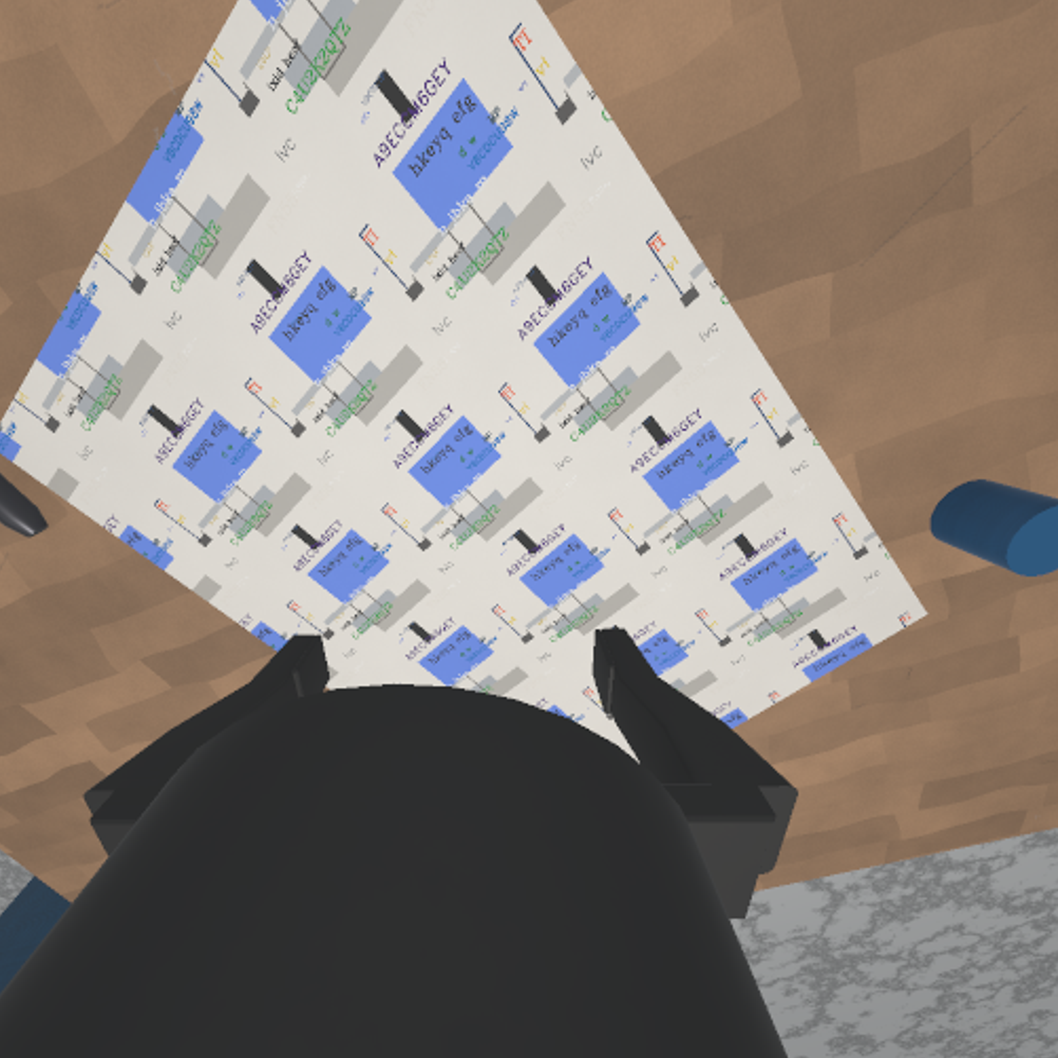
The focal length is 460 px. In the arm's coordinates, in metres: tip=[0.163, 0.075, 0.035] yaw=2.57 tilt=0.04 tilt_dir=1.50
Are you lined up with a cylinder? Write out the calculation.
Cylinder: pixel (1008, 526)
Going straight down, the gripper lands at: (468, 544)
Gap right in the image: about 0.174 m
Gap up in the image: about 0.011 m
Image right, in the arm's axes = (cos(yaw), sin(yaw)) = (cos(2.57), sin(2.57)) = (-0.841, 0.541)
Image up, in the arm's axes = (-sin(yaw), cos(yaw)) = (-0.541, -0.841)
Move = gap right * image right + gap up * image up = 0.174 * (-0.841, 0.541) + 0.011 * (-0.541, -0.841) = (-0.152, 0.085) m
New position = tip + move = (0.163, 0.075) + (-0.152, 0.085) = (0.011, 0.160) m
Distance to move = sqrt((-0.152)^2 + 0.085^2) = 0.174 m
Lined up (within 0.02 m)? 0.174 >= 0.02, so no
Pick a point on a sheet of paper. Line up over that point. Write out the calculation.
Sheet of paper: pixel (442, 374)
Going straight down, the gripper lands at: (468, 544)
Gap right in the image: about -0.005 m
Gap up in the image: about 0.061 m
Image right, in the arm's axes = (cos(yaw), sin(yaw)) = (cos(2.57), sin(2.57)) = (-0.841, 0.541)
Image up, in the arm's axes = (-sin(yaw), cos(yaw)) = (-0.541, -0.841)
Move = gap right * image right + gap up * image up = -0.005 * (-0.841, 0.541) + 0.061 * (-0.541, -0.841) = (-0.029, -0.054) m
New position = tip + move = (0.163, 0.075) + (-0.029, -0.054) = (0.134, 0.021) m
Distance to move = sqrt((-0.029)^2 + (-0.054)^2) = 0.061 m
Lined up before moving (within 0.02 m)? 0.061 >= 0.02, so no
